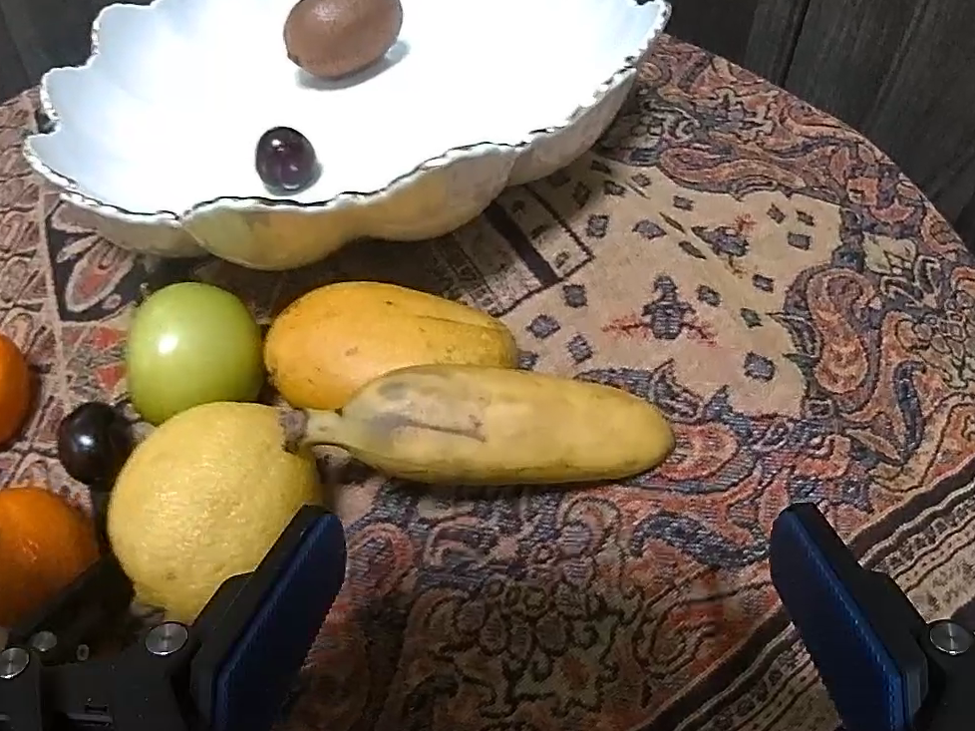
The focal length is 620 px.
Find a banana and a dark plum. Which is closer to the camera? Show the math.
Banana: pixel (478, 426), depth ≈ 14.3 cm
Dark plum: pixel (284, 160), depth ≈ 22.3 cm
Comparison: 14.3 < 22.3
Closer: banana
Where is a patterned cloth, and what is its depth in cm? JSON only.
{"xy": [560, 723], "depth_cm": 13.6}
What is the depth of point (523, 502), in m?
0.17
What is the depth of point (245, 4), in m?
0.29
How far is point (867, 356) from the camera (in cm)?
20.6
